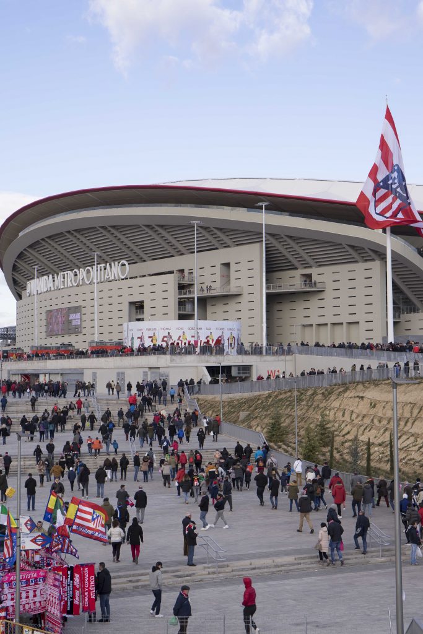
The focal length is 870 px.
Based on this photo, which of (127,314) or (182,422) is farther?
(127,314)

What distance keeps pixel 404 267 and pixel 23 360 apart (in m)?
28.8

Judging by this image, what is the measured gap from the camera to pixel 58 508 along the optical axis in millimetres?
17000

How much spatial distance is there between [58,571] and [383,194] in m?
33.0

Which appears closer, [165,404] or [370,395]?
[370,395]

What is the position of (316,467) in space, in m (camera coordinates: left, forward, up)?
(-3.31, 27.59, -4.77)

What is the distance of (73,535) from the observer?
2248cm

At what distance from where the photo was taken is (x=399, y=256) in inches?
2325

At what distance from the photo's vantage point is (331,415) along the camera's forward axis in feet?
126

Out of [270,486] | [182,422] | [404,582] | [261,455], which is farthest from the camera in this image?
[182,422]

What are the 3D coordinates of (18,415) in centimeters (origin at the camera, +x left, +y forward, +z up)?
(935, 4231, -479)

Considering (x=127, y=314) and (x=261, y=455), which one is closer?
(x=261, y=455)

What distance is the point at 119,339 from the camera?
257ft

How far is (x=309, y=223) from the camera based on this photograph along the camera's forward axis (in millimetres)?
63875

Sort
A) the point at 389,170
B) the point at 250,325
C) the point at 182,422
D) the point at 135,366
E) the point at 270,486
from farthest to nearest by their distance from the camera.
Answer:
the point at 250,325, the point at 135,366, the point at 389,170, the point at 182,422, the point at 270,486

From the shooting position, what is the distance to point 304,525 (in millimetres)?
23031

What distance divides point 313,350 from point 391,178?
12955 mm

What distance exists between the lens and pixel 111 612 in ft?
51.7

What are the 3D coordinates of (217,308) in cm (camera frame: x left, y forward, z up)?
(-47, 7356, 71)

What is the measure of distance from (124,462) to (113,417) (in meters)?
12.5

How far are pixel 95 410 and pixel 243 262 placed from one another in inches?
1146

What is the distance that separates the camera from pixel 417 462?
31.4 m

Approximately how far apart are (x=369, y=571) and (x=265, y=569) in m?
2.24
